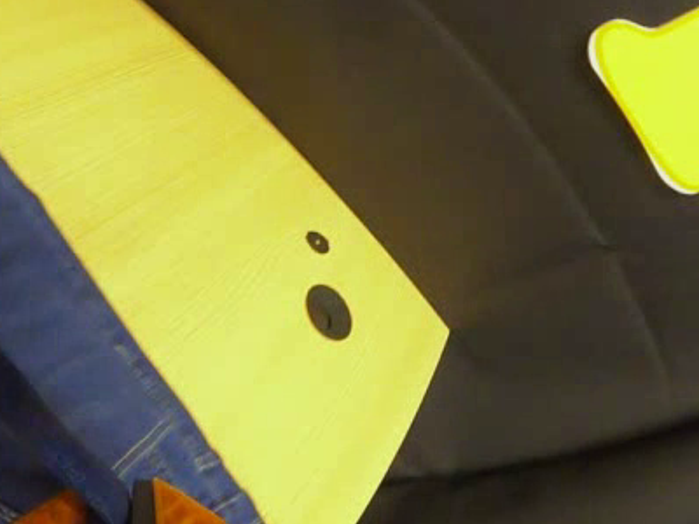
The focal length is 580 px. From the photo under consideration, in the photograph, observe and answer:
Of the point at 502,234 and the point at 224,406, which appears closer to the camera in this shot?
the point at 224,406

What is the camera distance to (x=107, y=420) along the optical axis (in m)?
0.300

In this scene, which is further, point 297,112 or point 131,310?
point 297,112

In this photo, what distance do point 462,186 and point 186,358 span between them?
1.068ft

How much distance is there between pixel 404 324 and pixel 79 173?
1.246ft

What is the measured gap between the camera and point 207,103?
1.833 ft

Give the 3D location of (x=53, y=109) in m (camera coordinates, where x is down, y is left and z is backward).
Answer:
(-0.154, 0.247, -0.417)

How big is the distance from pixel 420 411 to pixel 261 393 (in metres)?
0.420

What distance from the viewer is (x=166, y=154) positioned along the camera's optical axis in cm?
48.4

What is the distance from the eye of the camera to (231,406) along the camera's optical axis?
0.400 metres

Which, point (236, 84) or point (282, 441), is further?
point (236, 84)

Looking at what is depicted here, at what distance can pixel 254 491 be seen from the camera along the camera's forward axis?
374 millimetres

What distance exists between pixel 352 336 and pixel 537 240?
0.712 ft

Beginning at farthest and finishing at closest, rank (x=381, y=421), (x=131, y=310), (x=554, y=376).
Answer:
(x=554, y=376)
(x=381, y=421)
(x=131, y=310)

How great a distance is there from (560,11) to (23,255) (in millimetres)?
451

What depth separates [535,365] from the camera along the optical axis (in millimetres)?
659

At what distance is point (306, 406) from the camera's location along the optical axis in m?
0.454

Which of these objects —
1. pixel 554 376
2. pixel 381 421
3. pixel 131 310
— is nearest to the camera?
pixel 131 310

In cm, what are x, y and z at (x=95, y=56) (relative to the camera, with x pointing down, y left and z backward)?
(-23.6, 23.8, -48.1)

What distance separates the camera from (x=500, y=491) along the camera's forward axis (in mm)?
659

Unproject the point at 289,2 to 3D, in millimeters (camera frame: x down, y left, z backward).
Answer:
(-275, 37, -481)

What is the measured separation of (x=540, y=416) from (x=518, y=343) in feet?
0.444

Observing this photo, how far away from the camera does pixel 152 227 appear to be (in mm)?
433
